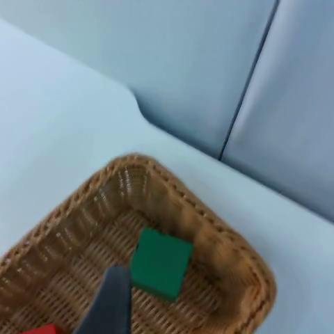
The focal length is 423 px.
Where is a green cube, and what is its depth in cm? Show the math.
Position in the image: (161, 263)
Opposite edges: (132, 255), (184, 274)
Size in the image = √((184 − 132)² + (274 − 255)²) = 55 px
Actual size ≈ 4.8 cm
Depth = focal length × actual size / size in the image = 423 × 4.8 / 55 = 36.9 cm
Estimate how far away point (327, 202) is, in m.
0.468
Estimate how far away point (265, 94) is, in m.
0.385
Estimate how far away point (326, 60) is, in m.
0.314
